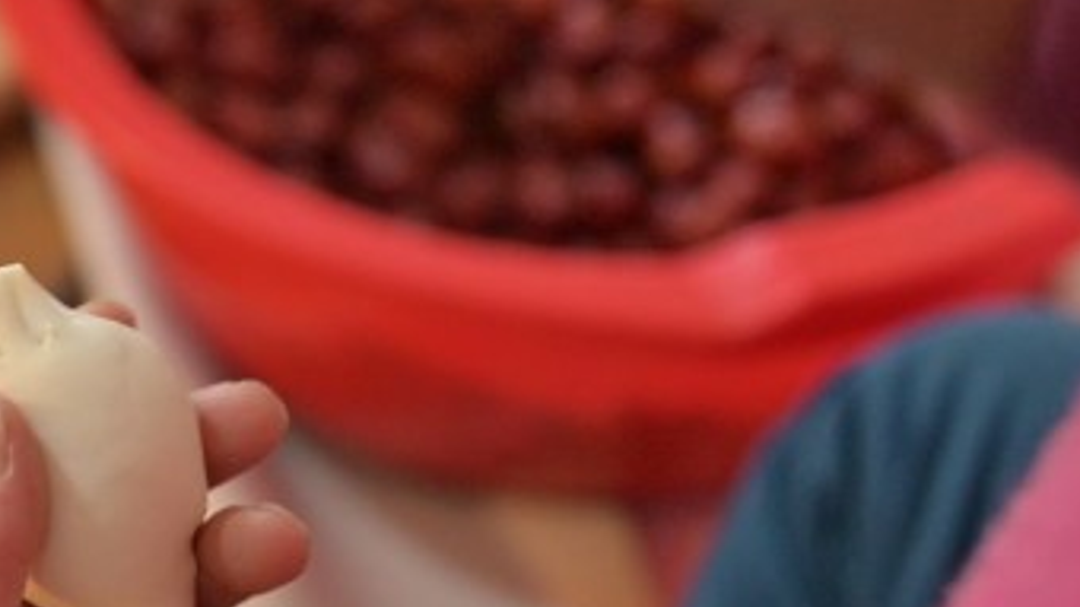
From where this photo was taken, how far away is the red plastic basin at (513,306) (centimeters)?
113.5 cm
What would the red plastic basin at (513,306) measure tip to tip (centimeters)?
35.3 cm
